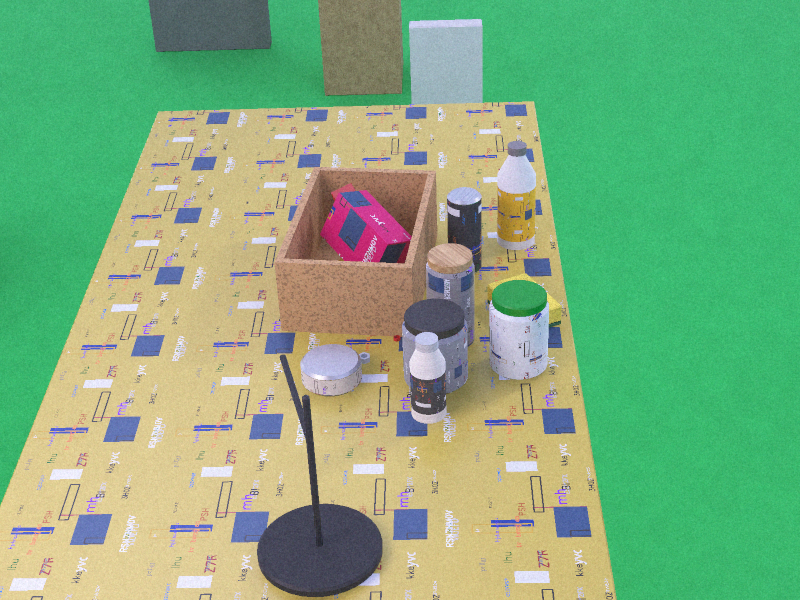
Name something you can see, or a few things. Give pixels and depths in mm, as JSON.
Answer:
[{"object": "bottle", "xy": [516, 199], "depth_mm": 2080}]

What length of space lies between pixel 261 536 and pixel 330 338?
1.430ft

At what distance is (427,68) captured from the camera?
3.76 metres

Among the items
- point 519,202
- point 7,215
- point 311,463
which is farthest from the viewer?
point 7,215

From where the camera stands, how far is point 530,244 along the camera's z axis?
2.14m

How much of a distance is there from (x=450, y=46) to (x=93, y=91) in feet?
5.85

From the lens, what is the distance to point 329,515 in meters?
1.59

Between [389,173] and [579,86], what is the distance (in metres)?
2.85

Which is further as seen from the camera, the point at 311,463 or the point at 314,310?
the point at 314,310

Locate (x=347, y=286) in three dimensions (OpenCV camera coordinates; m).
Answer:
(-0.076, -0.020, 1.899)

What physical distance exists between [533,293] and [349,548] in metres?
0.46

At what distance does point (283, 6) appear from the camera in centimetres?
563.0

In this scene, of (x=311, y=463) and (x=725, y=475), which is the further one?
(x=725, y=475)

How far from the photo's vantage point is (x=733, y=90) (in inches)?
186.76

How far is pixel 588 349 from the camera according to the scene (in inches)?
134.89

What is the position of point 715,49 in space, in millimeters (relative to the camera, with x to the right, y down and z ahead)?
(1218, -967, 5066)

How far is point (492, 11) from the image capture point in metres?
5.49

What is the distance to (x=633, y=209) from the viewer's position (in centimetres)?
403.9
